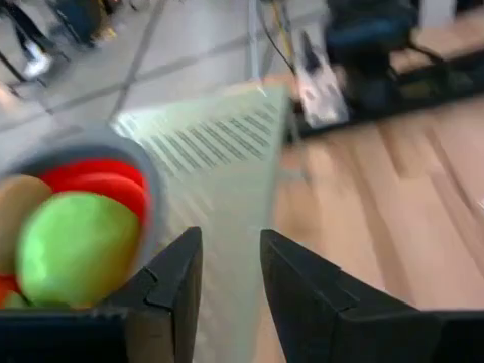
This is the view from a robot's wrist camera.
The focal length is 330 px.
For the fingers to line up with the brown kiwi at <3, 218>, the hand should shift 14.1 cm left.
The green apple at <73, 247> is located 10.6 cm from the end effector's fingertips.
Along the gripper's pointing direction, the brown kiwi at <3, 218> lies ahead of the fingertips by 9.6 cm.
